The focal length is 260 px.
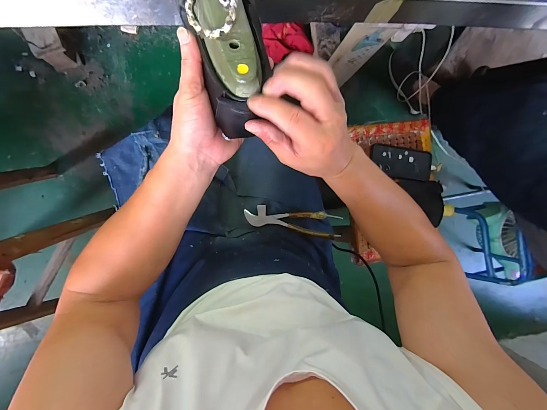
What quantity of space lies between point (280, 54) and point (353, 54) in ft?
1.201

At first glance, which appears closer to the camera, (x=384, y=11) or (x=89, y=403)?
(x=89, y=403)

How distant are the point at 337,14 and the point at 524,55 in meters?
1.452

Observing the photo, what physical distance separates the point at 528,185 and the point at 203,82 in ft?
2.897

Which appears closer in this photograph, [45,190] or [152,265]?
[152,265]

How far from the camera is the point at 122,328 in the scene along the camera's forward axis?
27.5 centimetres

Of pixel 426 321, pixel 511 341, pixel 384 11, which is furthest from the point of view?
pixel 511 341

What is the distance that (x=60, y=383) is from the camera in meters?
0.198

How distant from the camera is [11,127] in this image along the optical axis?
93.7 cm

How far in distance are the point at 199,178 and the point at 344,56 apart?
0.727m

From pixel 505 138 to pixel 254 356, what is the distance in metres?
0.890

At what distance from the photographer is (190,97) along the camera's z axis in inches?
10.27

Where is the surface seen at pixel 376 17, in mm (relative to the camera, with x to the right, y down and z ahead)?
(168, -307, 419)

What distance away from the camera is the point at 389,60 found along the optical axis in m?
1.164

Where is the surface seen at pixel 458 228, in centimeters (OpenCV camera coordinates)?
(95.9, 12.2, 131.1)

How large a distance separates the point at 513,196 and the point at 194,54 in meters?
0.898

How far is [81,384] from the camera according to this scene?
19.8cm

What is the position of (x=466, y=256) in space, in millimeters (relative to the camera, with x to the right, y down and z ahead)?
(1066, 287, 1402)

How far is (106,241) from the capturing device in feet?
0.964

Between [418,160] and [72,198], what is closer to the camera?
[418,160]

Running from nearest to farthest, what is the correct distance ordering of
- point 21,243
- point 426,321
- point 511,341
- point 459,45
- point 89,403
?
point 89,403, point 426,321, point 21,243, point 459,45, point 511,341

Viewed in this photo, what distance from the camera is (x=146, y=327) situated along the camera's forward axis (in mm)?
412

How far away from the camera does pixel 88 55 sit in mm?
972
